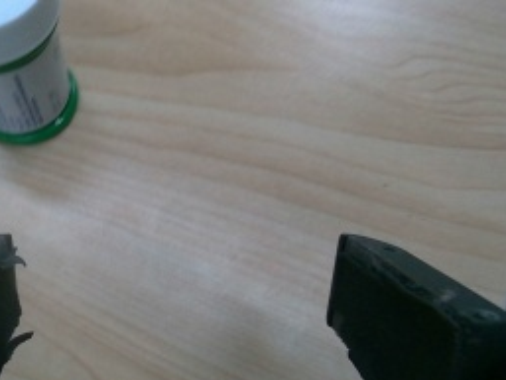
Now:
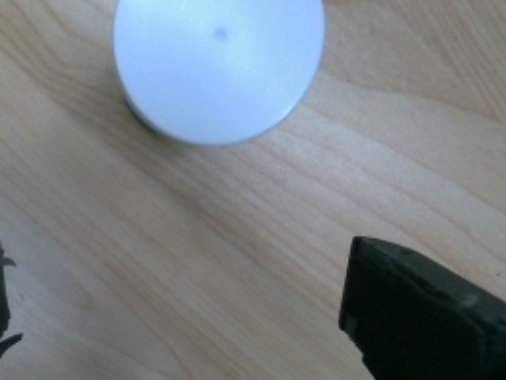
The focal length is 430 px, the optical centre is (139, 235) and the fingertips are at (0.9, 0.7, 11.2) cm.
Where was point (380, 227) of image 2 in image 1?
[247, 172]
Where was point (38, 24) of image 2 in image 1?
out of view
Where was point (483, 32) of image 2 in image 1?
[248, 23]
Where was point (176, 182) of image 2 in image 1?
[39, 181]
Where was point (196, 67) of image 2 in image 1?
out of view
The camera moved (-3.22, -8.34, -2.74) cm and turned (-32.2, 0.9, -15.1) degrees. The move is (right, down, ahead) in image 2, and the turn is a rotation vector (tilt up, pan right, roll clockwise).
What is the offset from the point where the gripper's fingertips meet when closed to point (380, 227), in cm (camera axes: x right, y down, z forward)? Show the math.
Match in image 1: (247, 172)
Lens distortion: small
With the camera's turn undone = (247, 172) rotated by (32.2, -0.9, 15.1) degrees = (322, -84)
Parallax in y = -84 - 227 = -311 px
Pixels from centre = -84 - 235 = -319 px
Depth = (focal length * move down - pixels from centre * move ahead) / parallax = (430 * (-8.34) - (-319) * (-2.74)) / (-311) = (-3586.2 - 874.06) / (-311) = -4460.26 / (-311) = 14.3 cm
Right of the camera = (x - centre x) * depth / focal length = (380 - 139) * 14.3 / 430 = 8.0 cm
Down from the camera = (y - centre y) * depth / focal length = (227 - 235) * 14.3 / 430 = -0.3 cm
Offset = (right, down, depth) - fingertips = (8.0, -0.3, 14.3) - (0.9, 0.7, 11.2) = (7.1, -1.0, 3.1) cm
Would the fingertips close on that exact spot? no
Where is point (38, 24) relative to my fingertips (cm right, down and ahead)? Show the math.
Match in image 1: out of view, so can't triangulate
Depth by eye: about 12.6 cm
Right of the camera = (x - centre x) * depth / focal length = (38 - 139) * 12.6 / 430 = -3.0 cm
Down from the camera = (y - centre y) * depth / focal length = (24 - 235) * 12.6 / 430 = -6.2 cm
Offset = (right, down, depth) - fingertips = (-3.0, -6.2, 12.6) - (0.9, 0.7, 11.2) = (-3.9, -6.9, 1.4) cm
Would the fingertips close on that exact spot? no
